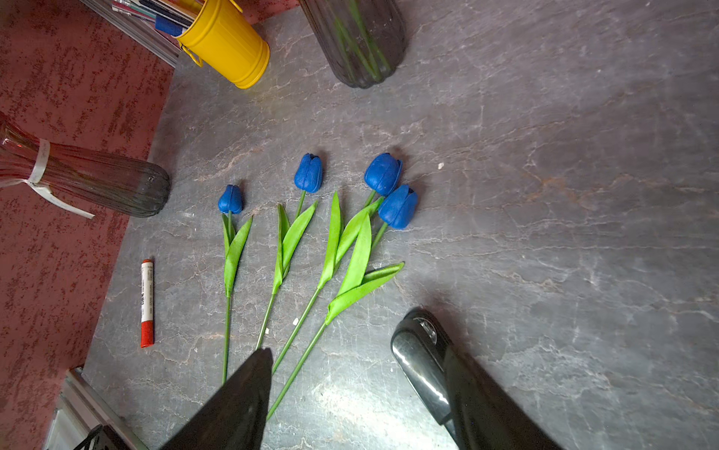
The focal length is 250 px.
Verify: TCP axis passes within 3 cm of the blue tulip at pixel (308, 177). No
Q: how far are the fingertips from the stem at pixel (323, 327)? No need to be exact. 20 cm away.
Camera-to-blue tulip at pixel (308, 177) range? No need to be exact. The depth is 31 cm.
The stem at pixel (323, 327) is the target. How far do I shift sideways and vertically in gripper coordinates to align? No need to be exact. Shift 4 cm left and 14 cm down.
